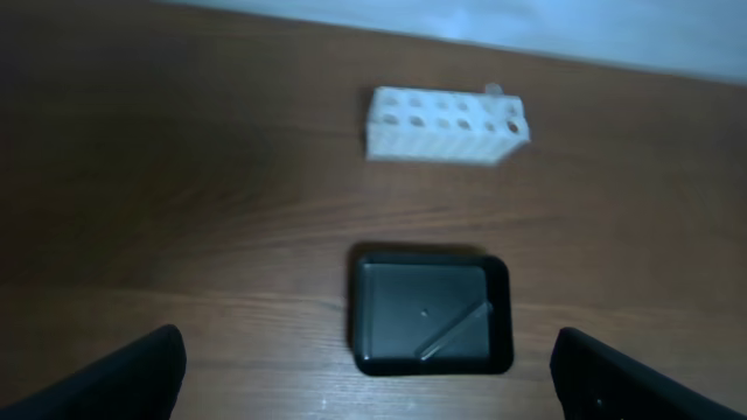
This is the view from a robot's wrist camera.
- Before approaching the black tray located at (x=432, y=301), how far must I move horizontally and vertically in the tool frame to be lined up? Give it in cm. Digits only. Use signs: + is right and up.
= (6.3, -23.5)
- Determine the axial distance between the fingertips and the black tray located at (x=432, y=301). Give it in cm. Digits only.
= 30.2
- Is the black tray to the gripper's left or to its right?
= right
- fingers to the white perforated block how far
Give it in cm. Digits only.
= 37.7
